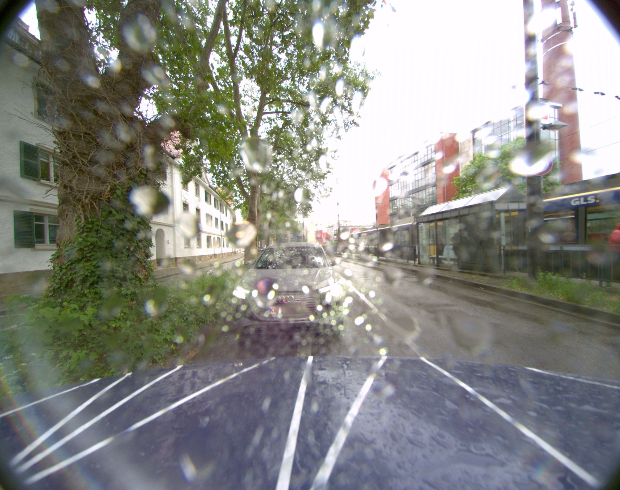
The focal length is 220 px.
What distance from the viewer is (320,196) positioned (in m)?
18.6

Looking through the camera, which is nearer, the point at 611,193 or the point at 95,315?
the point at 95,315

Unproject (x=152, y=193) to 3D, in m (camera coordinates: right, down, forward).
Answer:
(-2.68, -0.91, 3.67)

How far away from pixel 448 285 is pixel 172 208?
21.9 metres

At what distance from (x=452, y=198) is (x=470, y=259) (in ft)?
98.8

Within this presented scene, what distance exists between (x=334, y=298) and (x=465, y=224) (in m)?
8.10

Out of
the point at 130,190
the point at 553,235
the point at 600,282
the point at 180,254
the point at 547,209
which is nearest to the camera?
the point at 130,190

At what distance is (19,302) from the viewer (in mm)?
7837

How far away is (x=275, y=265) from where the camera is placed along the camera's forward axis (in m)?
5.63

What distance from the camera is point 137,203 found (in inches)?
131

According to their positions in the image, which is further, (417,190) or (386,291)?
(417,190)

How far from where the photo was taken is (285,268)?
5.66m

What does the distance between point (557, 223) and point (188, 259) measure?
25922 millimetres

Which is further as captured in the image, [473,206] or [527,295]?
[473,206]

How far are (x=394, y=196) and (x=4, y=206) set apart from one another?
46914 mm

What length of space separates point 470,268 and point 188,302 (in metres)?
9.92

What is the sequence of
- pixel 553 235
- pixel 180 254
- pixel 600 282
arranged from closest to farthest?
pixel 600 282 → pixel 553 235 → pixel 180 254

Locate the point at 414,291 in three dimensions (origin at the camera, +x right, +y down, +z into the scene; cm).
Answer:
(351, 149, 743)

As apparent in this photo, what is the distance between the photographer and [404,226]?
1747 centimetres

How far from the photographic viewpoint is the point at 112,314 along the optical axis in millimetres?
2844

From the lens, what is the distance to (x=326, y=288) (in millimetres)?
3429

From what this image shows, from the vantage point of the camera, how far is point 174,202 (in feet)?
65.7

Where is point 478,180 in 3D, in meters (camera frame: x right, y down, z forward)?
(19.41, -7.72, 25.30)
